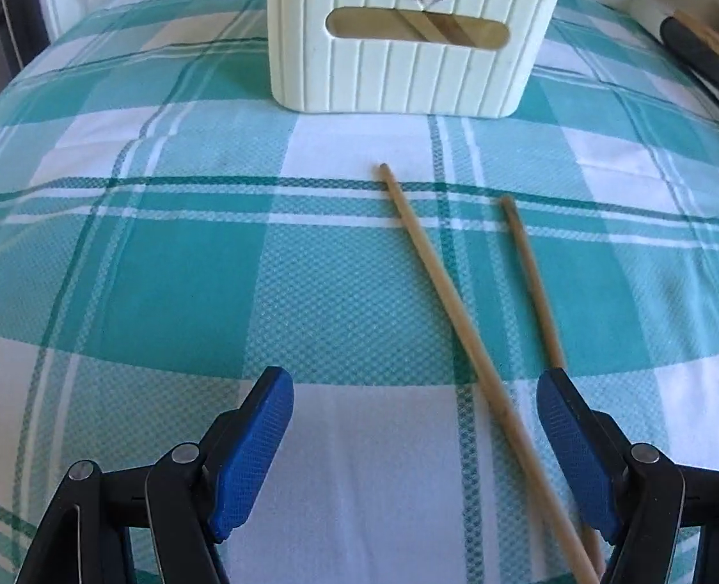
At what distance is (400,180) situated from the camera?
187mm

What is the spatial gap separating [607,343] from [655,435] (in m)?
0.05

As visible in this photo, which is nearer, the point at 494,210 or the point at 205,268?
the point at 205,268

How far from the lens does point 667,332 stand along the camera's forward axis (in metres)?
0.15

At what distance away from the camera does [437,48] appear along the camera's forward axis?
0.18 metres

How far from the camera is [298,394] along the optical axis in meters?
0.13

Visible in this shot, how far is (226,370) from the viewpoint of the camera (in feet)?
0.45

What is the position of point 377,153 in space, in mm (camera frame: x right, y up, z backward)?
(8, 72, -197)

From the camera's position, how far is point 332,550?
10.6 cm

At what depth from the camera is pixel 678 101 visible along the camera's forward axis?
0.944 feet

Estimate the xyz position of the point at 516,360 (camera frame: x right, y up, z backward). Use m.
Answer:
(0.059, -0.027, -0.141)

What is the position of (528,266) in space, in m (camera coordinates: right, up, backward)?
(0.073, 0.011, -0.161)

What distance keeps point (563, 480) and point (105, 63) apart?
0.43 meters

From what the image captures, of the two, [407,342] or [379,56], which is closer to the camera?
[407,342]

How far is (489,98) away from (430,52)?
0.05 metres

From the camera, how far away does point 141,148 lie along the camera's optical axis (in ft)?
0.64

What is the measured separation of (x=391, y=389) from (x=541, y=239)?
102 mm

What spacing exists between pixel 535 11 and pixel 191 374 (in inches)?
9.25

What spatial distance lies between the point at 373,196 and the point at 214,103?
12.9 cm

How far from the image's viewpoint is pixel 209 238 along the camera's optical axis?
165mm

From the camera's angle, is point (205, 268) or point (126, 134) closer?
point (205, 268)

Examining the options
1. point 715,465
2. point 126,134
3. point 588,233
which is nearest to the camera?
point 715,465

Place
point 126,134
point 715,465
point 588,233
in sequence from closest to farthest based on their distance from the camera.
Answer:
point 715,465, point 588,233, point 126,134
